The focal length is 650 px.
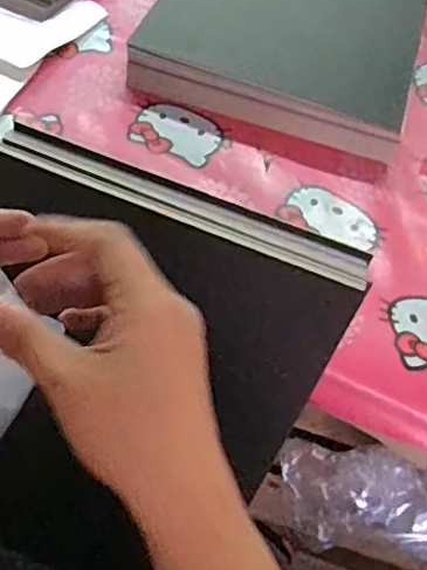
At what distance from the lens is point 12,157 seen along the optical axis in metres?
0.415

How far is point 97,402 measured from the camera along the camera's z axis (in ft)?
0.857

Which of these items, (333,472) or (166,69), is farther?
(333,472)

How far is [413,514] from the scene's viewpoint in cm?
95.7

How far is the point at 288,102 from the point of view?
0.603 metres

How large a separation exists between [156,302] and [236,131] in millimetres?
359

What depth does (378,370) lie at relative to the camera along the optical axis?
476 millimetres

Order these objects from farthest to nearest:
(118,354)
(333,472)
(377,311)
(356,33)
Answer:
(333,472), (356,33), (377,311), (118,354)

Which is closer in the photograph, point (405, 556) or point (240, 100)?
point (240, 100)

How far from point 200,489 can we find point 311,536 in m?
0.798

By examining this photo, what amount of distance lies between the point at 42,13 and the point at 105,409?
520 millimetres

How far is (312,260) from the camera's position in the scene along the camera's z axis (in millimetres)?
416

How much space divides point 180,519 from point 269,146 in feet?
1.299

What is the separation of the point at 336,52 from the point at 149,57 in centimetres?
18.1

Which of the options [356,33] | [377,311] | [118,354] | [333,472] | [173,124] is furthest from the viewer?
[333,472]

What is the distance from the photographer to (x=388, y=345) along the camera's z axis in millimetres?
487

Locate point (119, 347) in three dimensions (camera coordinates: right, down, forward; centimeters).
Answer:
(-3.9, 2.6, 26.7)

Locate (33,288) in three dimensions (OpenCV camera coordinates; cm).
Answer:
(-8.8, 0.2, 31.0)

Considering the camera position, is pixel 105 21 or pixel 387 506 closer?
pixel 105 21

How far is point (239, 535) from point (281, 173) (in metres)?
0.368

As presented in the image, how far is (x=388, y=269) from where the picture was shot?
1.763ft

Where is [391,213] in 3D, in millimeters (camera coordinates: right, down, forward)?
(148, -61, 582)

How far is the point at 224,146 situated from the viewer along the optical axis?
1.928 ft
